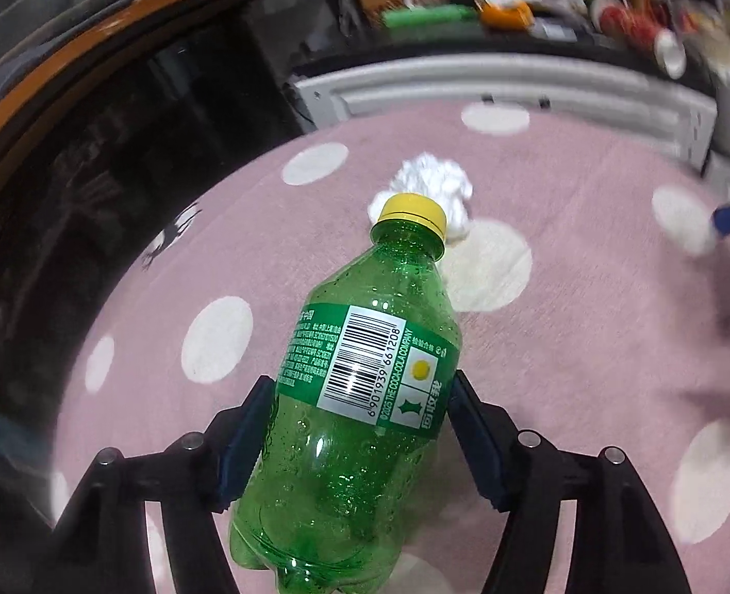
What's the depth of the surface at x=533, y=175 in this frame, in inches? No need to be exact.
About 8 in.
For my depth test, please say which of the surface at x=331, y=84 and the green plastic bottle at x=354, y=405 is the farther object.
The more distant is the surface at x=331, y=84.
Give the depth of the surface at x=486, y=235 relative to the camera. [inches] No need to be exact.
Depth: 8 in.
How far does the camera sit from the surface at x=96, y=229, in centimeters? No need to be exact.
110 cm, roughly.
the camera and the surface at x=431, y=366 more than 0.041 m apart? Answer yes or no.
yes
